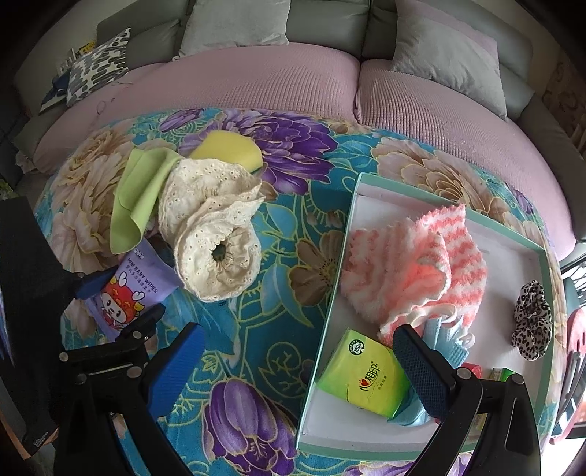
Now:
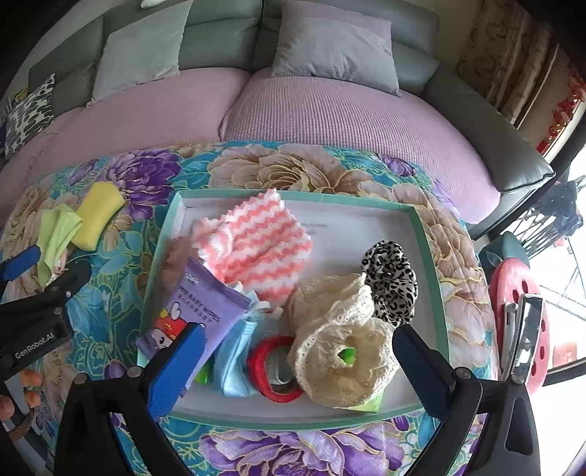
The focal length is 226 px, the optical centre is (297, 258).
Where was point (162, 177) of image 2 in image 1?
[312, 147]
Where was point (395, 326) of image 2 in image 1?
[534, 358]
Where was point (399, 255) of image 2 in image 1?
[542, 297]
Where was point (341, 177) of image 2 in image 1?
[490, 203]
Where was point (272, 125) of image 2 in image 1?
[415, 124]
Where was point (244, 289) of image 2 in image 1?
[450, 313]
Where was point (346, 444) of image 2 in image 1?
[463, 462]
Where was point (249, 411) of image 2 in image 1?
[408, 437]
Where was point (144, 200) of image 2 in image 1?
[291, 169]
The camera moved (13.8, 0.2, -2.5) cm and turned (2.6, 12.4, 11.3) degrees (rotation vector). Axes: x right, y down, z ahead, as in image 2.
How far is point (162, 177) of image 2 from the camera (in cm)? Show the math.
In image 1: (312, 147)
Lens distortion: too large to triangulate
Depth ≈ 27.2 cm
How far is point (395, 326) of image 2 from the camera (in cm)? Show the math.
In image 1: (534, 358)
Lens distortion: too large to triangulate
Depth ≈ 17.7 cm
